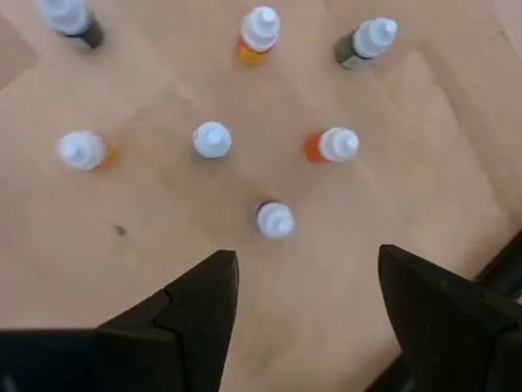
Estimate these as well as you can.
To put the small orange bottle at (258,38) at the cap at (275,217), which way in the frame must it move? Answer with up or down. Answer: Down
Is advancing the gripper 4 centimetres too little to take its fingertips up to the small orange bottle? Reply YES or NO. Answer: YES
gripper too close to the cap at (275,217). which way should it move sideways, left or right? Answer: Right
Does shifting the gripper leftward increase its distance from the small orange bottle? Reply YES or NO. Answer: NO
